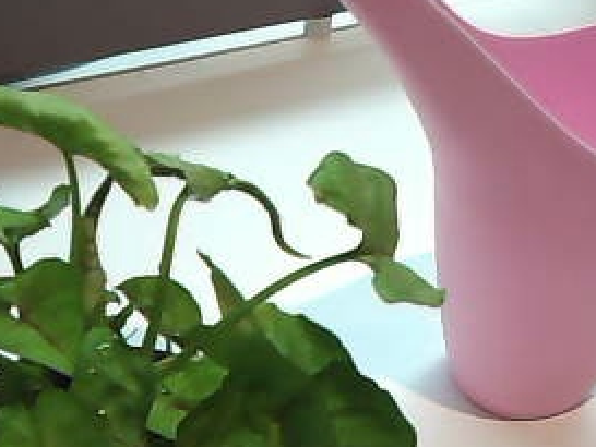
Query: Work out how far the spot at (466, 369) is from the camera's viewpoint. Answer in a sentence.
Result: From the viewpoint of this photo, the spot at (466, 369) is 52.6 cm away.
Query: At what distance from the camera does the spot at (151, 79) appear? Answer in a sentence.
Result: The camera is separated from the spot at (151, 79) by 78.2 cm.
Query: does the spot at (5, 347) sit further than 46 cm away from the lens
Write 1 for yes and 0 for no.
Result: 0
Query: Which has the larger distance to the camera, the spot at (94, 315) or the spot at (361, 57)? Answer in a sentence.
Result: Of the spot at (94, 315) and the spot at (361, 57), the one sitting further away is the spot at (361, 57).
